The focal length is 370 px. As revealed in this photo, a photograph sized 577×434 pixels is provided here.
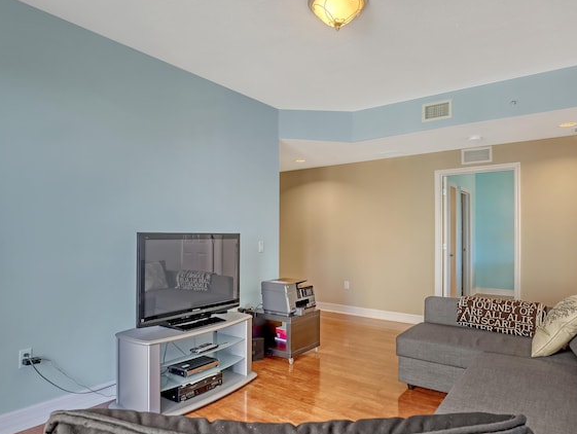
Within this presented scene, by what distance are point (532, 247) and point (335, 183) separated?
2672mm

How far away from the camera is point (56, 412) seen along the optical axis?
1.58 feet

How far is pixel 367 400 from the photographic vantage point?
2700 mm

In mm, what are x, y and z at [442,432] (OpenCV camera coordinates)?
(204, 286, 490)

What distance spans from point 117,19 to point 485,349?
338 cm

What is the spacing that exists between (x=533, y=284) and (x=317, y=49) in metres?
3.77

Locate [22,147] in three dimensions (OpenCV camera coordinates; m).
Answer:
(-1.64, -0.43, 2.22)

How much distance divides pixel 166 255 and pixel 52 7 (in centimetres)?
174

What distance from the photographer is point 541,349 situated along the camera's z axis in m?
2.41

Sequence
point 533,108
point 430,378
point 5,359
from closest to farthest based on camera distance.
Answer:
point 5,359
point 430,378
point 533,108

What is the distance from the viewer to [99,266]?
2.57 m

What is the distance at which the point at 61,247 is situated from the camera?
93.2 inches

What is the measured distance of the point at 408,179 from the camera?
17.1 feet

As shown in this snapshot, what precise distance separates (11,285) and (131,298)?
0.79 m

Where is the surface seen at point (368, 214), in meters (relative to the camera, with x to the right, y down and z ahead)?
(1.17, -0.03, 5.50)

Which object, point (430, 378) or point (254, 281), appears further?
point (254, 281)

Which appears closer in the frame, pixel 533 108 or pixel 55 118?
pixel 55 118

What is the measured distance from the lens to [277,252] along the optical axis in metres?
4.19

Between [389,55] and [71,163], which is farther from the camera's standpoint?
[389,55]

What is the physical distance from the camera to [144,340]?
2.31 meters

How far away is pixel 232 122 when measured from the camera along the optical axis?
367 centimetres

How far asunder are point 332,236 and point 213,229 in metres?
2.77

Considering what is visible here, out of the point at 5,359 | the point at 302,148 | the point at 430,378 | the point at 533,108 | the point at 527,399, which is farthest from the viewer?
the point at 302,148
